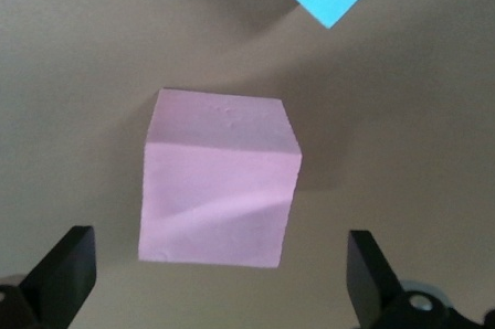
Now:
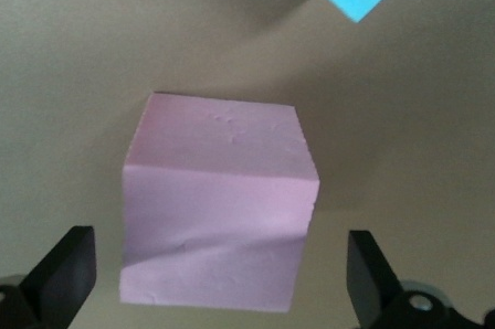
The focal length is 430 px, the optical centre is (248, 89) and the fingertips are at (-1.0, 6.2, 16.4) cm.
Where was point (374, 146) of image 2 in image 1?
[348, 132]
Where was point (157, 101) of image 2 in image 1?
[166, 94]
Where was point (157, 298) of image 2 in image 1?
[169, 256]
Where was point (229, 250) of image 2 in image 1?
[229, 214]
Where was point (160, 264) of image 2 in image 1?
[172, 227]
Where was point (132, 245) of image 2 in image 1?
[149, 211]
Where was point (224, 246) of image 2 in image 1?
[225, 211]
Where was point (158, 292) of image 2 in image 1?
[170, 251]
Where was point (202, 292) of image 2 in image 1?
[207, 250]
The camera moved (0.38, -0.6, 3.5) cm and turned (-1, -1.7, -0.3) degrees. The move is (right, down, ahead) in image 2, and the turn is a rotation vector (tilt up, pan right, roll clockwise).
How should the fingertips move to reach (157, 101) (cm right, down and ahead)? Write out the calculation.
Same point in image 1: (166, 94)
Lens distortion: small
With the camera's turn undone = (166, 94) rotated by (1, 1.7, 0.3) degrees = (179, 86)
Shift in x = 179 − 157 = 22 px
Pixels from centre = 179 − 248 = -69 px
Depth = (focal length × move right − pixels from centre × move ahead) ÷ shift = (430 × 0.38 − (-69) × 3.5) ÷ 22 = (163.4 − (-241.5)) ÷ 22 = 404.9 ÷ 22 = 18.4 cm
Right of the camera = (x − centre x) × depth ÷ focal length = (157 − 248) × 18.4 ÷ 430 = -3.9 cm
Down from the camera = (y − centre y) × depth ÷ focal length = (101 − 89) × 18.4 ÷ 430 = 0.5 cm
From the fingertips = (right, down, depth) − fingertips = (-3.9, 0.5, 18.4) − (-1.0, 6.2, 16.4) = (-2.9, -5.7, 2.0) cm
Between the fingers? no
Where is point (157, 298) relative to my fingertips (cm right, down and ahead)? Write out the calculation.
Same point in image 1: (169, 256)
Lens distortion: small
With the camera's turn undone = (169, 256) rotated by (1, 1.7, 0.3) degrees = (182, 246)
Shift in y = 246 − 298 = -52 px
Pixels from centre = 246 − 89 = 157 px
Depth = (focal length × move down − pixels from centre × move ahead) ÷ shift = (430 × (-0.6) − 157 × 3.5) ÷ (-52) = (-258 − 549.5) ÷ (-52) = -807.5 ÷ (-52) = 15.5 cm
Right of the camera = (x − centre x) × depth ÷ focal length = (157 − 248) × 15.5 ÷ 430 = -3.3 cm
Down from the camera = (y − centre y) × depth ÷ focal length = (298 − 89) × 15.5 ÷ 430 = 7.5 cm
From the fingertips = (right, down, depth) − fingertips = (-3.3, 7.5, 15.5) − (-1.0, 6.2, 16.4) = (-2.3, 1.3, -0.9) cm
Between the fingers? maybe
